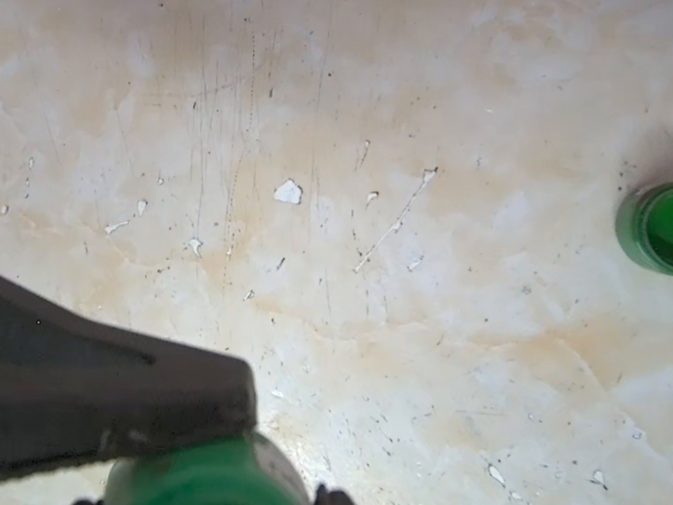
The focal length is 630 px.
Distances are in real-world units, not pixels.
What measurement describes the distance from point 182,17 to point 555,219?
0.20m

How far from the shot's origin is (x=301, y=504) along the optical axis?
0.276ft

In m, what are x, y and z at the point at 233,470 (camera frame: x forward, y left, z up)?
(0.080, 0.014, -0.025)

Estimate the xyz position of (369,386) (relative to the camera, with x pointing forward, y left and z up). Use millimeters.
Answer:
(314, -11, -57)

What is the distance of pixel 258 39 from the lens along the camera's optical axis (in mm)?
308

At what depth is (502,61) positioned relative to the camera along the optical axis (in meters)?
0.29

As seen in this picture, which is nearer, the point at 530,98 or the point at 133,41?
the point at 530,98

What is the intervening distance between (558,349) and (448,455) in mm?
65

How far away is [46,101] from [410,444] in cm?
25.4

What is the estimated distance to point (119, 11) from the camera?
31.7 cm

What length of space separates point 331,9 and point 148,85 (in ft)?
0.34

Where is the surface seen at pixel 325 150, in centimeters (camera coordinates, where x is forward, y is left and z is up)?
(30.8, 0.8, 4.7)

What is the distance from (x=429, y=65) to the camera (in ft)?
0.98

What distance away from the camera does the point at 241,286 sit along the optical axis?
0.32 m

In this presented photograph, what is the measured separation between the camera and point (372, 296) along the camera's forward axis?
1.019 feet

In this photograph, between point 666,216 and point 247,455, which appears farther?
point 666,216

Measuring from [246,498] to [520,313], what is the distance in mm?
241

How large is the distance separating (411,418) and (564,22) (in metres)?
0.18

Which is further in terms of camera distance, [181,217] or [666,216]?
[181,217]

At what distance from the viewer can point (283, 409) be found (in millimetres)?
321

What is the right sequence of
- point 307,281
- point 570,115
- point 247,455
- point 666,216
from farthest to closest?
point 307,281 → point 570,115 → point 666,216 → point 247,455

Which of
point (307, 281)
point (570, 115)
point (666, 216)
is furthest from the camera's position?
point (307, 281)

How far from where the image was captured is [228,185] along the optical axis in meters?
0.32
